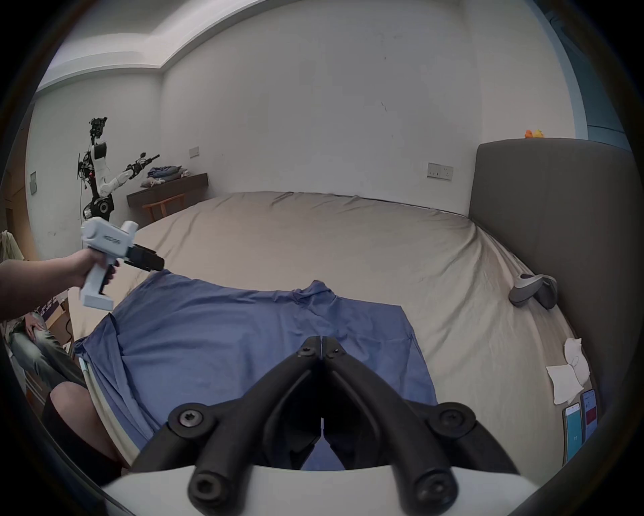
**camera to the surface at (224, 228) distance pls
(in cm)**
Roughly 74.4 centimeters from the viewpoint.

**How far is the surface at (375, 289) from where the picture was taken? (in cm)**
It's roughly 39.3 centimeters from the lens.

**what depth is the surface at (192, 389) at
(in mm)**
186 millimeters, roughly.

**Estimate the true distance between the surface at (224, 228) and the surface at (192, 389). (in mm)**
682 millimeters

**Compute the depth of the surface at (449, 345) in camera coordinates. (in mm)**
Maybe 250 millimeters.

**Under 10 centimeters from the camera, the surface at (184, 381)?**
No.

